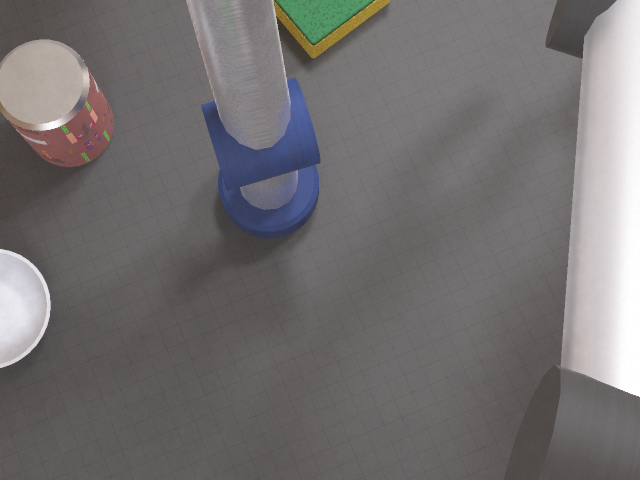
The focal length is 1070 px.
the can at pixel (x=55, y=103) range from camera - 82 centimetres
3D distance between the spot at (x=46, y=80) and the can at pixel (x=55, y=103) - 2 centimetres
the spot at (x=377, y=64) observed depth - 94 centimetres
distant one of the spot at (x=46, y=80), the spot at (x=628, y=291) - the spot at (x=46, y=80)
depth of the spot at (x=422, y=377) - 88 centimetres
